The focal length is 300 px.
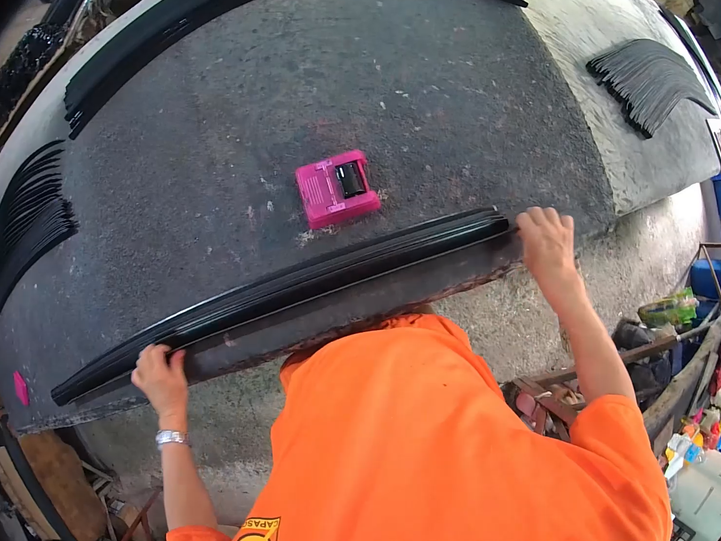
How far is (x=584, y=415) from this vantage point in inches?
10.35

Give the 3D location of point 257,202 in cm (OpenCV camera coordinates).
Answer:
(-17.2, -11.4, 47.3)

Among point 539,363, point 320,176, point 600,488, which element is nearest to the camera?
point 600,488

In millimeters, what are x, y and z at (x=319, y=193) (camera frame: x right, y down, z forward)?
(-62, -115, 437)

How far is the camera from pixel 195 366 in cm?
47.2

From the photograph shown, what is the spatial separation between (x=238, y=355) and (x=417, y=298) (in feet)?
1.05

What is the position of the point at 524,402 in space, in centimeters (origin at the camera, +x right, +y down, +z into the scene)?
(82.8, 67.1, 126.3)

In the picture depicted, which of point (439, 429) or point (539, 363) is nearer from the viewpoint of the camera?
point (439, 429)

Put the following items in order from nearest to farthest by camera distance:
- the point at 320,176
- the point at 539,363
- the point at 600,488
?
the point at 600,488 → the point at 320,176 → the point at 539,363

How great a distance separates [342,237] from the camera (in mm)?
472

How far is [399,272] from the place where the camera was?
471mm

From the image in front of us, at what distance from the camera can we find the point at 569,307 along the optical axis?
1.143ft

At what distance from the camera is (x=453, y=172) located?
466 mm

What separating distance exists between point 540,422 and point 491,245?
102.9 cm

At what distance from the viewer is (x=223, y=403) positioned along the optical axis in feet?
4.17

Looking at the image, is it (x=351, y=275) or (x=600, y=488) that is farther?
(x=351, y=275)

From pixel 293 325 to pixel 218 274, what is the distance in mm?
155

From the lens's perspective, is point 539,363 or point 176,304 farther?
point 539,363

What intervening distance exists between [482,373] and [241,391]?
1.25 m

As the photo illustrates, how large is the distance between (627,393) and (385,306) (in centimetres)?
40.1

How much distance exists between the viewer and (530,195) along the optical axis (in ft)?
1.53

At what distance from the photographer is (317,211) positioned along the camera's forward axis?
437 millimetres

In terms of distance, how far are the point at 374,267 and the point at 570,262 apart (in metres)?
0.30
